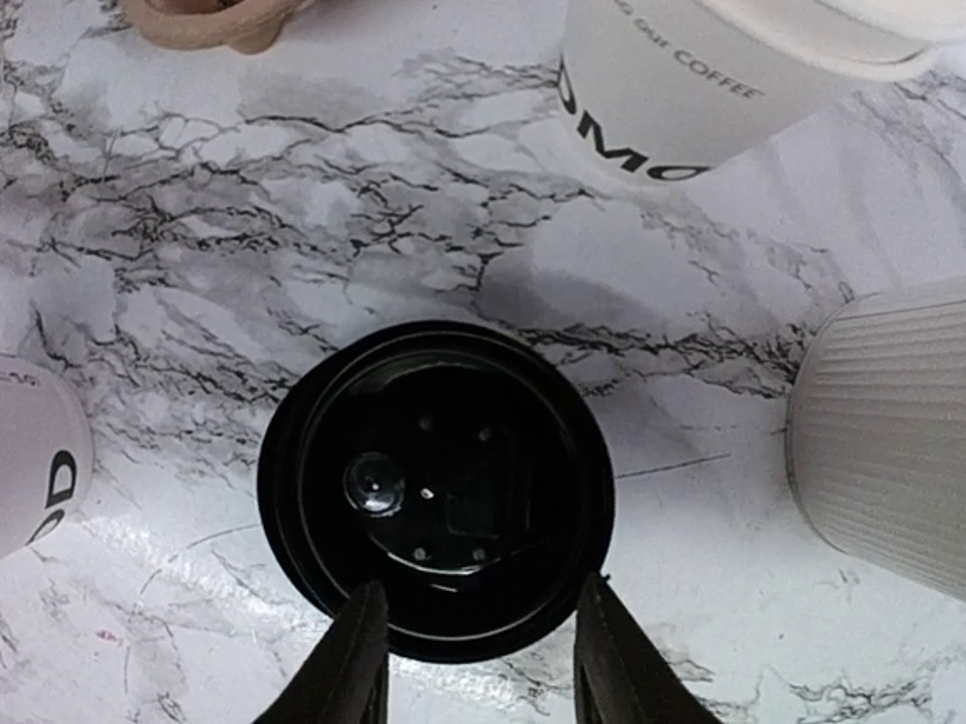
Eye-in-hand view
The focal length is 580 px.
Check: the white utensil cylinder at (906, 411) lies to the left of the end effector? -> no
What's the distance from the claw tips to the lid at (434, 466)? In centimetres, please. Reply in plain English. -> 5.8 centimetres from the fingertips.
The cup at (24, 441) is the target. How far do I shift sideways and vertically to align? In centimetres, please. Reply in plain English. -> Translate 13.0 centimetres left and 0.0 centimetres up.
